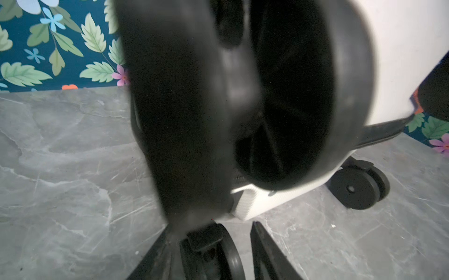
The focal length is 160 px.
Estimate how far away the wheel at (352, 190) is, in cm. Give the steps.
Real span: about 5.7 cm
Edge pixels: (340, 202), (369, 175)
Apparent span = sqrt((369 - 340)^2 + (202 - 175)^2) = 40 px
Depth = focal length * real span / apparent span = 160 * 5.7 / 40 = 22.8 cm
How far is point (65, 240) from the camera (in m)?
0.166
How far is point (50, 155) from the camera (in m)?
0.238
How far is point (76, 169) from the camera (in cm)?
22.7
